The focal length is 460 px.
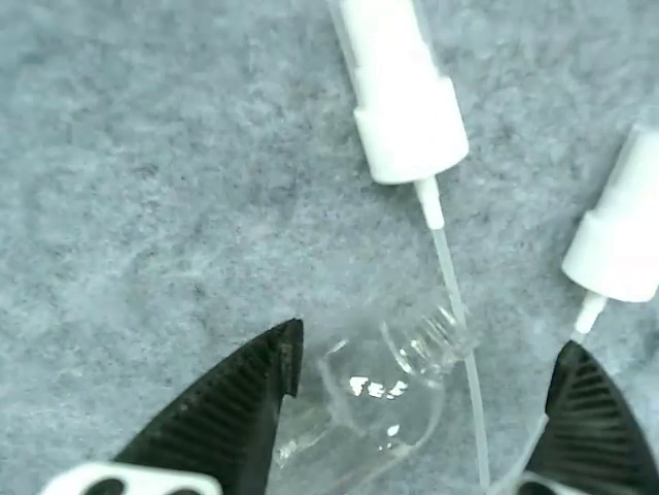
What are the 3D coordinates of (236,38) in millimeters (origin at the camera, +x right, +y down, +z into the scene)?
(-24, -47, 106)

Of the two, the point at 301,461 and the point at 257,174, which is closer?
the point at 257,174

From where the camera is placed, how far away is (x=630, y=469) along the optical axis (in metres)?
0.081

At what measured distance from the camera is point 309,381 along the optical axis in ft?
0.505

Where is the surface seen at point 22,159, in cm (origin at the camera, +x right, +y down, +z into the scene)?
(-8.1, -2.3, 11.8)

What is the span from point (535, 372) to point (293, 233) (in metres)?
0.093

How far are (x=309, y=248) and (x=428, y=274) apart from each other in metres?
0.036

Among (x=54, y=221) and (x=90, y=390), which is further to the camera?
(x=90, y=390)

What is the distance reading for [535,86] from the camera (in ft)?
0.363

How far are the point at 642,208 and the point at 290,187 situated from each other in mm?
85

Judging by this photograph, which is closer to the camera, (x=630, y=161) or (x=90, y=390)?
(x=630, y=161)

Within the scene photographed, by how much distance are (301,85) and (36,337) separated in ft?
0.371

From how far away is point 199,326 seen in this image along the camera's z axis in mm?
143

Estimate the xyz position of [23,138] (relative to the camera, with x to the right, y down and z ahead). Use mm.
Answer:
(-79, -27, 116)

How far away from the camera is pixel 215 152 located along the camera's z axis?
0.117 m

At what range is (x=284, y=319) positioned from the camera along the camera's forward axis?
14.2cm

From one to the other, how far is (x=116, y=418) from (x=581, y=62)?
0.175 m

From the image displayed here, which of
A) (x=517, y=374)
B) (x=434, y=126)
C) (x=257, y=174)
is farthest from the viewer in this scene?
(x=517, y=374)

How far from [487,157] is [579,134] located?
0.023m

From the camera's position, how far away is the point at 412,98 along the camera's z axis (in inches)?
3.75

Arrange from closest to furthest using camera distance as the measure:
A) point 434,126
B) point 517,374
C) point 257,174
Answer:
1. point 434,126
2. point 257,174
3. point 517,374

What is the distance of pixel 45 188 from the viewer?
4.79 inches

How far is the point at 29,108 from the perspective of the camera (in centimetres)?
11.3
